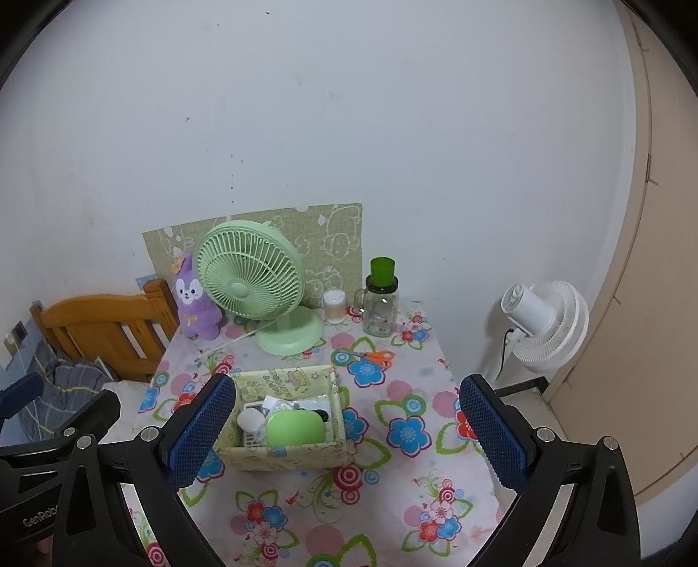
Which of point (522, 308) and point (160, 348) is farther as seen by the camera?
point (160, 348)

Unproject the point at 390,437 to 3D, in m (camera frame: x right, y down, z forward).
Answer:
(0.074, 0.271, 0.418)

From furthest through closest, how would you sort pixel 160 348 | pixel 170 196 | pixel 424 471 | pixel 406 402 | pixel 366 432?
pixel 160 348 → pixel 170 196 → pixel 406 402 → pixel 366 432 → pixel 424 471

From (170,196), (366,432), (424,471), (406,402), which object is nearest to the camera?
(424,471)

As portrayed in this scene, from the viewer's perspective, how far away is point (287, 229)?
2.075ft

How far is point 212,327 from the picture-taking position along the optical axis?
63.5 centimetres

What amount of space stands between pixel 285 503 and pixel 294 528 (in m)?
0.046

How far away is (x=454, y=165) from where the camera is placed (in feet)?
1.901

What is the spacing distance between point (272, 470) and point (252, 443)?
0.057 metres

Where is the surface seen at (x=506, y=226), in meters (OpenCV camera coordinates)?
(0.452, -0.170, 0.675)

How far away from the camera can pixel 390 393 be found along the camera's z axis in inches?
19.72

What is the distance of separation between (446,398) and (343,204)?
48.2 cm

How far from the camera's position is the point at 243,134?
19.66 inches

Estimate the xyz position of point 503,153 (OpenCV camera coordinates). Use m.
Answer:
(0.398, -0.343, 0.562)

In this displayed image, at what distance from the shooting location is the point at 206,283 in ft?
1.521

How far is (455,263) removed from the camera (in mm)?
727

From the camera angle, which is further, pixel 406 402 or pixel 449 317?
pixel 449 317

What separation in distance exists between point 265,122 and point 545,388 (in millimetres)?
1709

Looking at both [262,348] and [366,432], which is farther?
[262,348]

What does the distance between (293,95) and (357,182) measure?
0.251 metres

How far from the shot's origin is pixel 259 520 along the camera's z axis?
28.2 centimetres

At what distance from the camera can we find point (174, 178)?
522 millimetres

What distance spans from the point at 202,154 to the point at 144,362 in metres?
0.791
